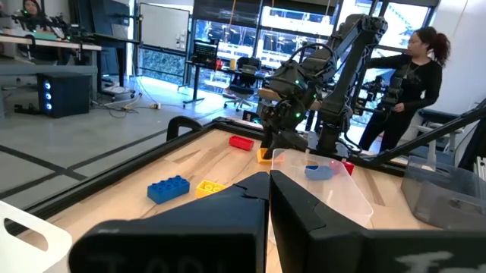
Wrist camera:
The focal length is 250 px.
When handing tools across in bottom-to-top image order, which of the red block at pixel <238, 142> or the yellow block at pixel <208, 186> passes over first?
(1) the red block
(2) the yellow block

2

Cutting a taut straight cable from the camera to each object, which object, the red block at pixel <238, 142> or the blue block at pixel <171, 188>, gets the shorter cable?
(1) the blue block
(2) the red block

1

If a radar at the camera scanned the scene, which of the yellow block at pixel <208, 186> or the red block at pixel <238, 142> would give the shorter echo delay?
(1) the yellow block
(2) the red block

1

